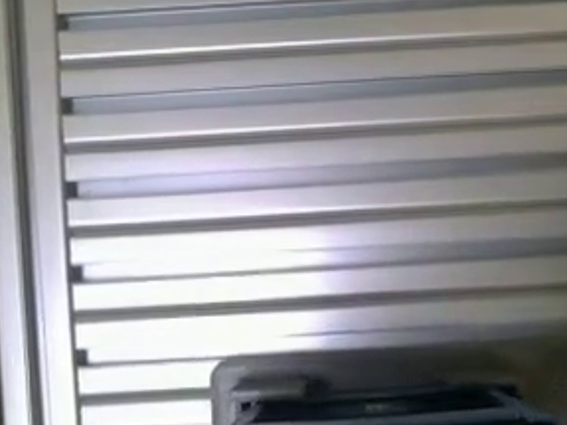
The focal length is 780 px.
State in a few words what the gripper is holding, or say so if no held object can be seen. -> No held object visible
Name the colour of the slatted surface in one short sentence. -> The slatted surface is silvery grey.
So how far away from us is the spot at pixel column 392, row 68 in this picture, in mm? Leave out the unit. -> 373
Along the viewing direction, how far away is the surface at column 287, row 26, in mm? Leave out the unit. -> 380
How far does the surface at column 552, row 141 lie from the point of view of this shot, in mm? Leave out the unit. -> 363
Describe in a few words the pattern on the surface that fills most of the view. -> Parallel, roughly horizontal slats
